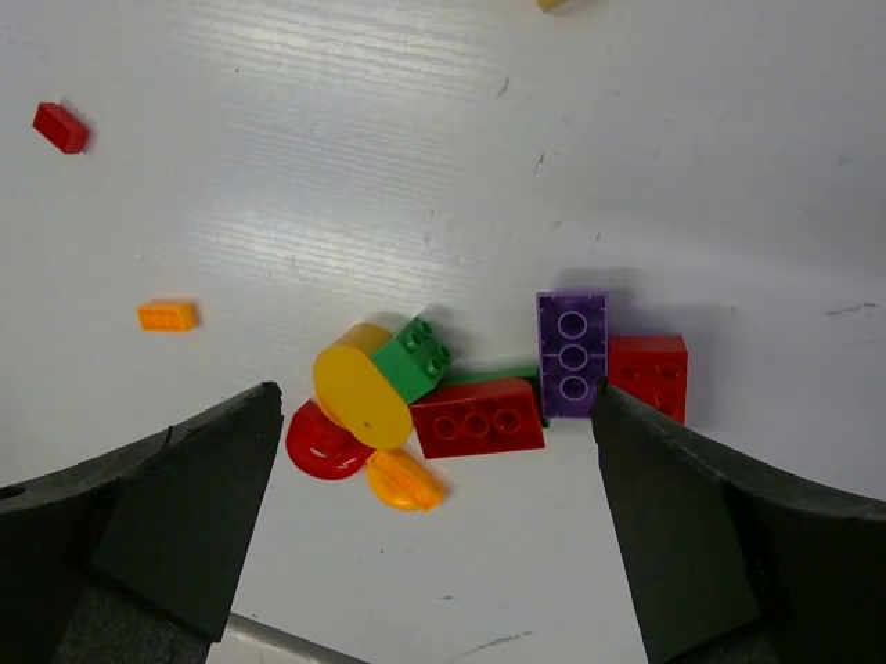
Does the ray from the fingers go within 5 cm of the purple brick at (572,353)?
nope
Could you work out how far sideways the hand must move to line up with the red brick at (479,417)?
right by 1.7 cm
Okay so which is closer to the fingers, the red disc at (319,447) or the green brick at (411,356)?
the green brick
How far in front of the tool tip does the purple brick at (572,353) sit along the gripper's pointing direction, ignoring sideways offset?
7.4 cm
Could you estimate how far the red brick at (479,417) is from the camera?
26.9 cm
